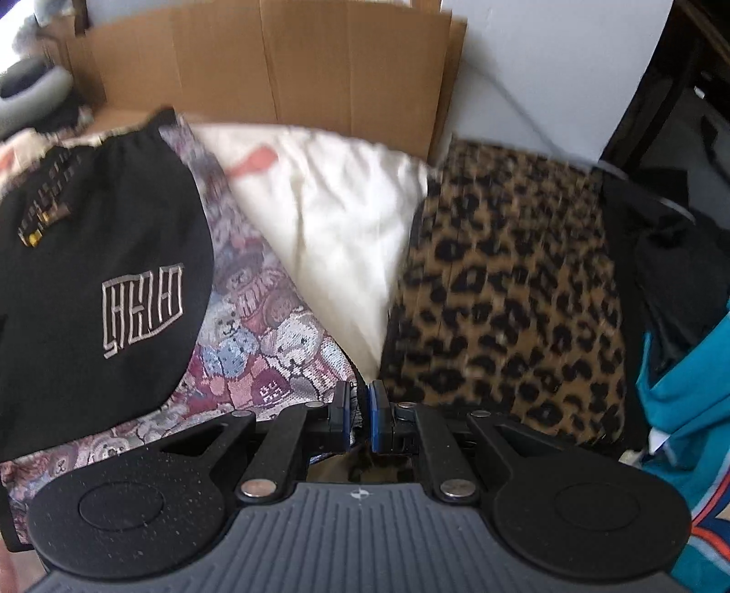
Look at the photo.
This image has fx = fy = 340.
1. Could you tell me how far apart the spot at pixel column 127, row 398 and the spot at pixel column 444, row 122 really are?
about 0.422 m
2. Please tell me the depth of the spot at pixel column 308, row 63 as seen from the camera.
about 0.327 m
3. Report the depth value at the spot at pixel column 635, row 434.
about 0.220 m
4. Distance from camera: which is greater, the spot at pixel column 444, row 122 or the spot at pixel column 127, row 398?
the spot at pixel column 444, row 122
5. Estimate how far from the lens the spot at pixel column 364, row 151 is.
about 0.364 m
